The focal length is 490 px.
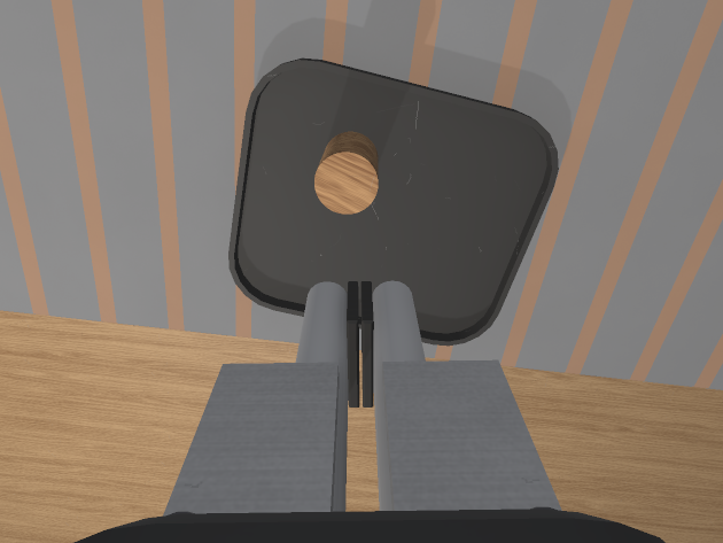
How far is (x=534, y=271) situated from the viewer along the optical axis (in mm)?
276

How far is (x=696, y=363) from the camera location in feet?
0.989

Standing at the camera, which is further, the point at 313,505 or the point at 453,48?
the point at 453,48

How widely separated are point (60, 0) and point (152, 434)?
4.548 feet

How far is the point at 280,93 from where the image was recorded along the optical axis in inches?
9.20

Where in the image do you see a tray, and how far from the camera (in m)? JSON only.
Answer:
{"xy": [422, 211], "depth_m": 0.259}

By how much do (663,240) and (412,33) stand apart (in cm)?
17.2

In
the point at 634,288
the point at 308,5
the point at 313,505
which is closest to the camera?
the point at 313,505

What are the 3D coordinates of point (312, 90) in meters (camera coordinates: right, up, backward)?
(-0.023, 0.086, -0.233)

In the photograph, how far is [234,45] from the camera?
22.8cm

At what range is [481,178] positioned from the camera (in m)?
0.250

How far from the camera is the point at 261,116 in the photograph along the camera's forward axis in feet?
0.784

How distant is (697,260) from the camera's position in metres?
0.270

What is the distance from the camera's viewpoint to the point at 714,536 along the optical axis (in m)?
1.520

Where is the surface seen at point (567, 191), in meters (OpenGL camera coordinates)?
(0.107, 0.042, -0.255)

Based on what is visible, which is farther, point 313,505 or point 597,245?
point 597,245

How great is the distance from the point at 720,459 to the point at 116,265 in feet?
5.454

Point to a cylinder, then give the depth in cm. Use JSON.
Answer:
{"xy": [348, 173], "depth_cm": 20.8}

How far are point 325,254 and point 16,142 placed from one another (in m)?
0.168
